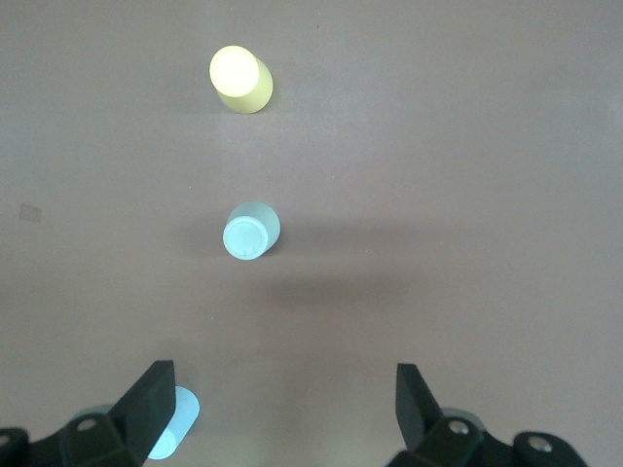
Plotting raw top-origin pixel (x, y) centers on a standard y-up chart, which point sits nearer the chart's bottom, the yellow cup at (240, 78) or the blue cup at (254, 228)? The yellow cup
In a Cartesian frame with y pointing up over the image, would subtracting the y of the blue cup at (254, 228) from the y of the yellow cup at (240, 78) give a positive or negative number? Positive
